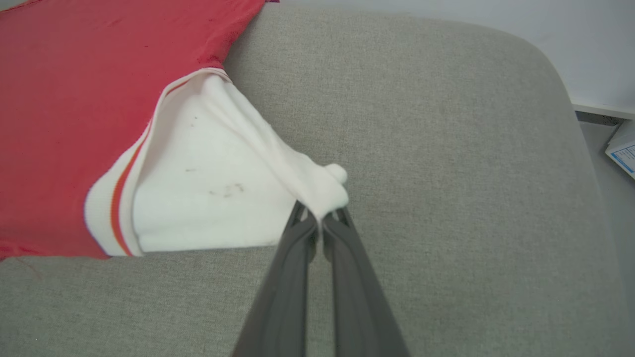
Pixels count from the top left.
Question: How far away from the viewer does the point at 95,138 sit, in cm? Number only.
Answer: 19.8

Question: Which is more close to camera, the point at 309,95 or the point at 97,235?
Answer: point at 97,235

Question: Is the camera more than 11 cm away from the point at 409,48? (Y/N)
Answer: Y

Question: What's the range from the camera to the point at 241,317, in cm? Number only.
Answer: 16.2

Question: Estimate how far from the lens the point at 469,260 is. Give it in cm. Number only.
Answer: 18.2

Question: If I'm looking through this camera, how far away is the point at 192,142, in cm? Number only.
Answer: 17.1

